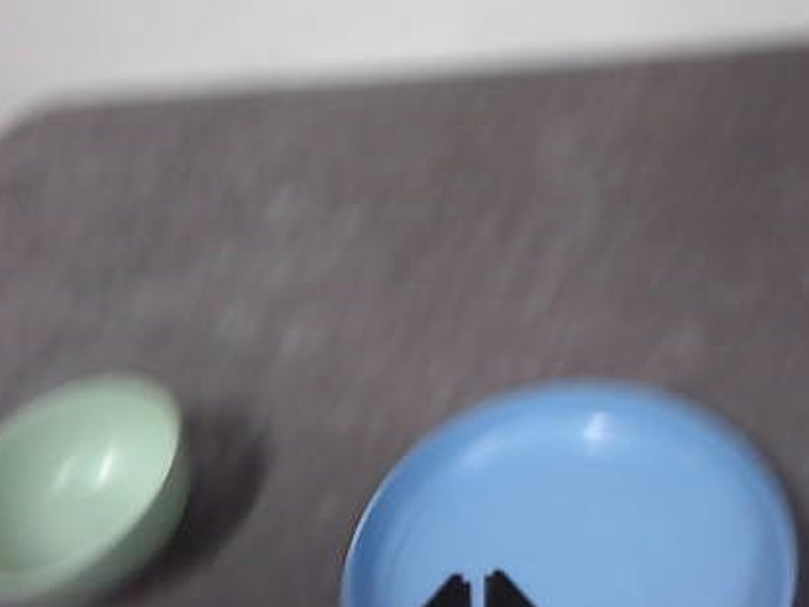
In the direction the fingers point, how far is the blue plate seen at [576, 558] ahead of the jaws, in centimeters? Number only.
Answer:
25.5
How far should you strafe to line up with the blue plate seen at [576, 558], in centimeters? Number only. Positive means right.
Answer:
+4.8
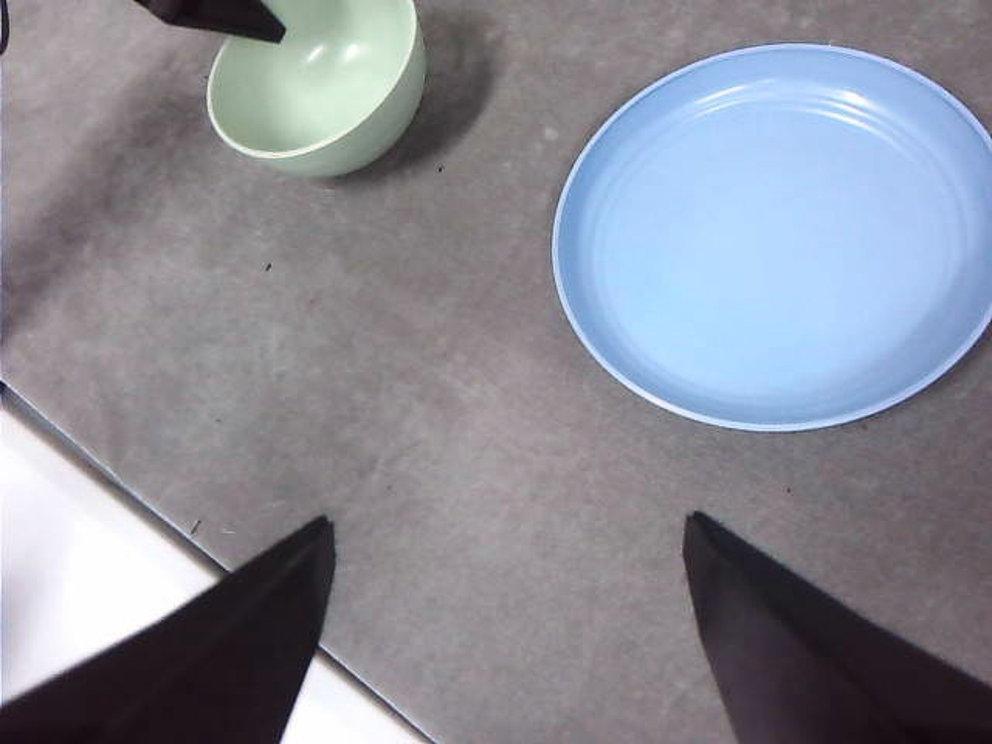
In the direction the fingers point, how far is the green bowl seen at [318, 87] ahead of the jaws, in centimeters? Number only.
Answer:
37.8
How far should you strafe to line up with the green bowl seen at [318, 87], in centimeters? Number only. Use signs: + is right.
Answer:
-12.1
